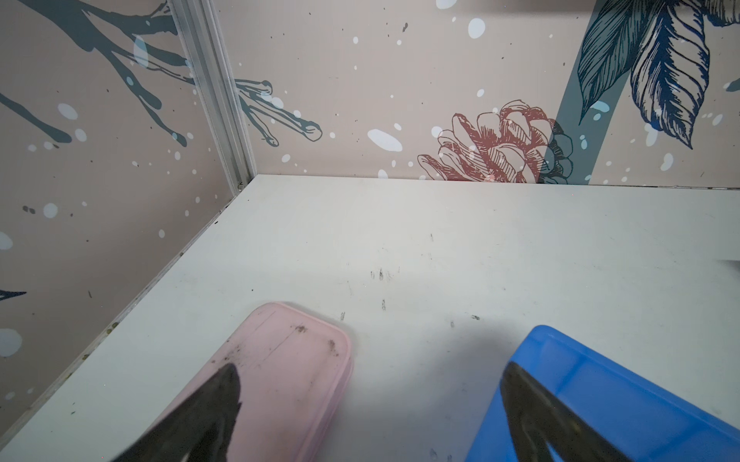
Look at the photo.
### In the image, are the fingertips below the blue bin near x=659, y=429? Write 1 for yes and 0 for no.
0.

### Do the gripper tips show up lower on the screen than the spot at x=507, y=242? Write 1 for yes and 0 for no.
1.

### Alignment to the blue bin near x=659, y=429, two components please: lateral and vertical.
Go 155 millimeters to the right and 65 millimeters down.

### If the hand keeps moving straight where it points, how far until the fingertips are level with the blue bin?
Roughly 15 millimeters.

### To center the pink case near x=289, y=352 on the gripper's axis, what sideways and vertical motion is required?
In the gripper's own frame, pointing the fingers straight at the pink case near x=289, y=352 calls for a shift of 55 millimeters to the left and 66 millimeters down.

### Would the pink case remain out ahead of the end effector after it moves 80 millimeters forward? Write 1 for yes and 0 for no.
0

